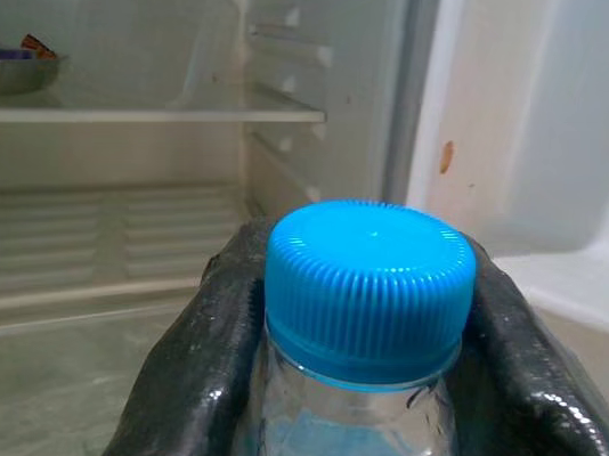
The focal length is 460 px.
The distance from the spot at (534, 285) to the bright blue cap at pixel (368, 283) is 0.182 metres.
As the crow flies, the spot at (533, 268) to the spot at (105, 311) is 0.350 metres.
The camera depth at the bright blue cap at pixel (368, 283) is 0.057 metres.
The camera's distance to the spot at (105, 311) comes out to 0.408 metres.
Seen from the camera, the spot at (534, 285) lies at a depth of 0.209 metres.
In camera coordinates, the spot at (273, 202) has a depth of 0.548 metres.
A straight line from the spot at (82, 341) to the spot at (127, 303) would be 0.053 metres long.
